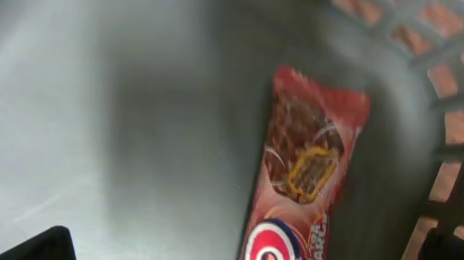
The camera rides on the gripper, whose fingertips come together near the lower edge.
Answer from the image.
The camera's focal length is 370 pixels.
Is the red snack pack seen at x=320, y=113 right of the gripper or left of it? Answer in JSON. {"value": "right"}
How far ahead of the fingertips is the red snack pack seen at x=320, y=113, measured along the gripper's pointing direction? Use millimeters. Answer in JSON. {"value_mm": 93}
